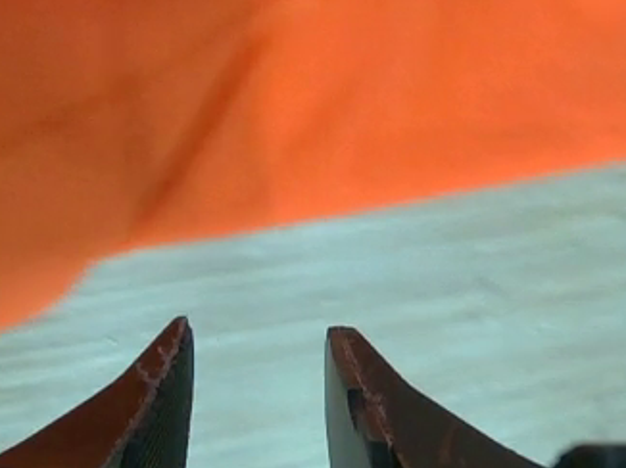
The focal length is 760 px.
tool tip to the orange t-shirt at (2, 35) along axis: 42 millimeters
the orange t-shirt horizontal side vs hand: left
